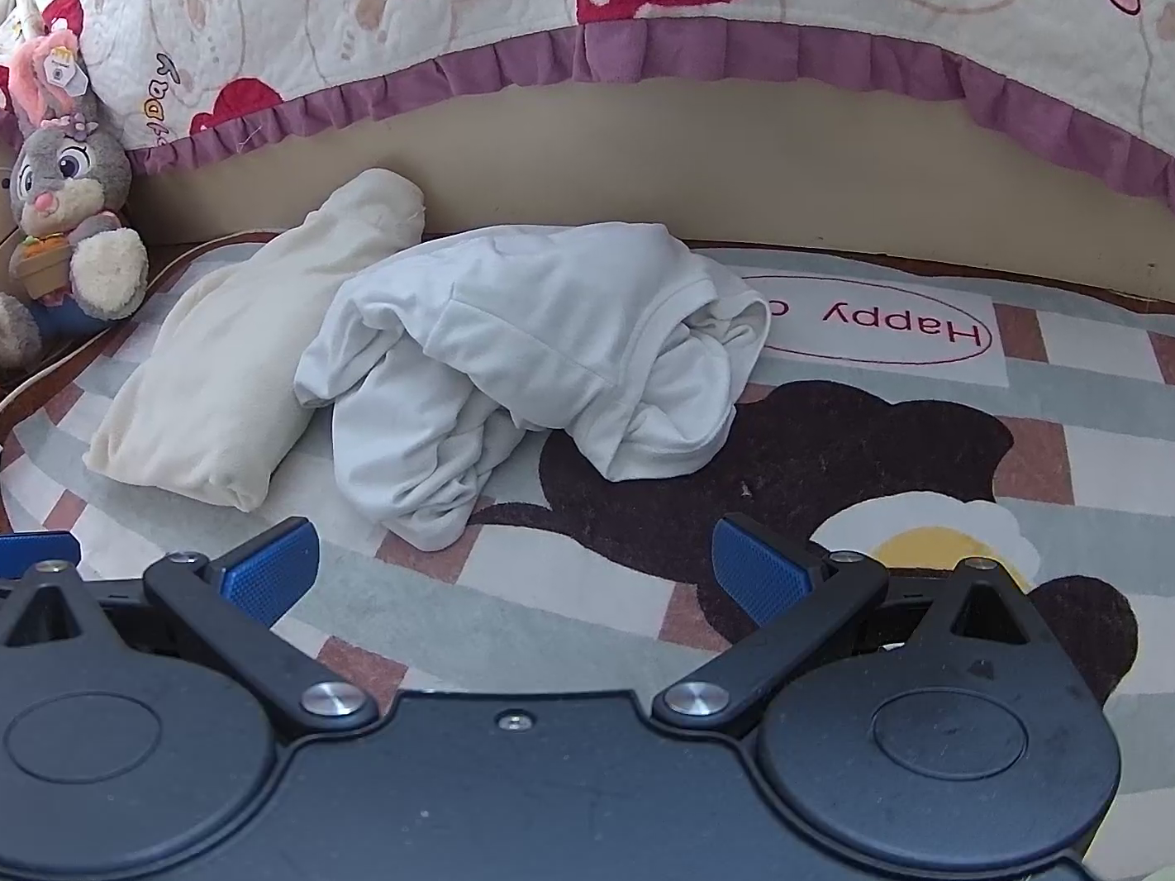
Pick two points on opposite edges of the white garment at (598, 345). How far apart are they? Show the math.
Actual size: about 33.8 cm
Edges: (333, 426), (760, 296)
Apparent size = sqrt((760 - 333)^2 + (426 - 296)^2) = 446 px
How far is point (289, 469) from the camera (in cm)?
50.5
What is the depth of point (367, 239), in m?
0.588
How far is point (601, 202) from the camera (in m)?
0.577
